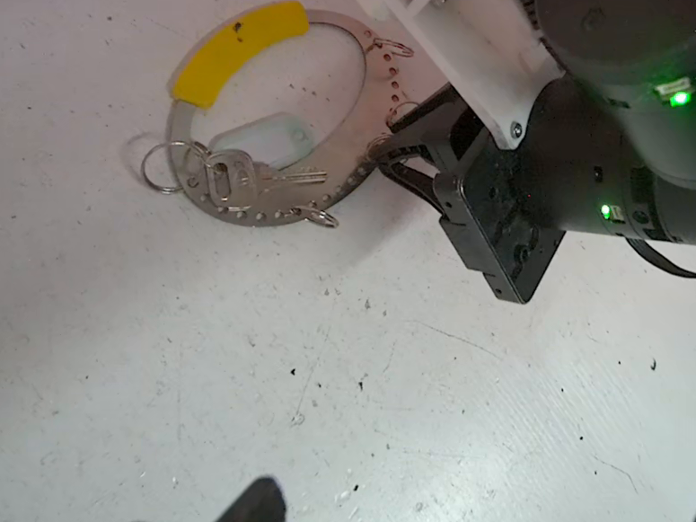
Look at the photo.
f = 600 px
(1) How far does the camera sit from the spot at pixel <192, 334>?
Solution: Around 27.3 centimetres.
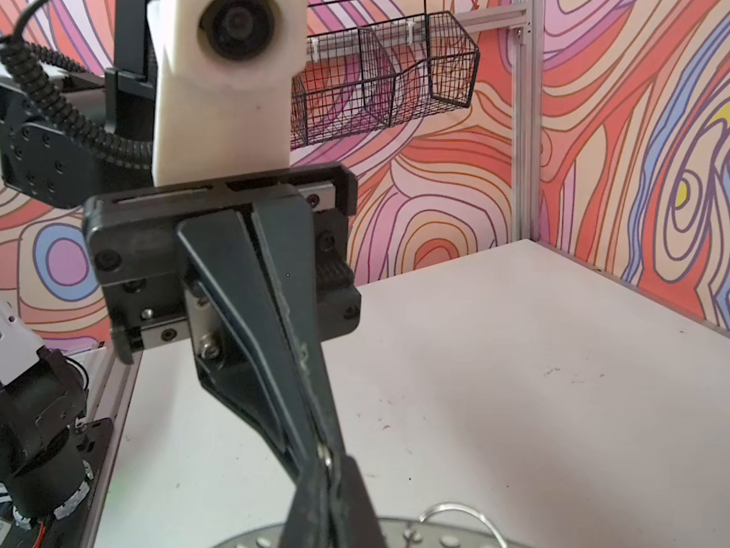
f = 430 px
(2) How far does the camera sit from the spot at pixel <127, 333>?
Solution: Around 16.0 centimetres.
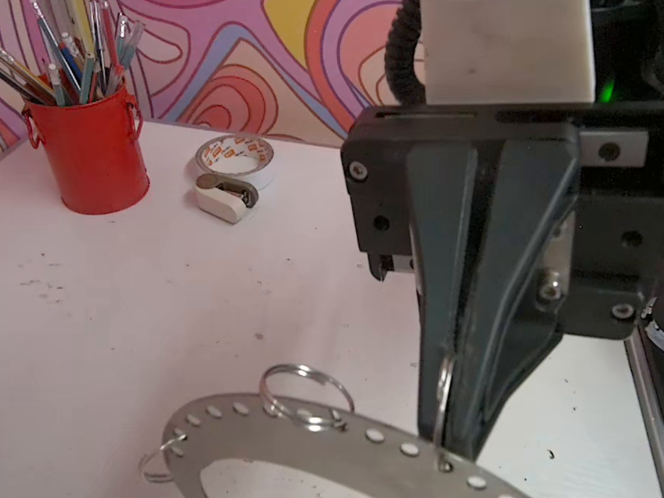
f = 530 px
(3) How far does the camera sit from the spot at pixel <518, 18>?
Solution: Around 14.0 centimetres.
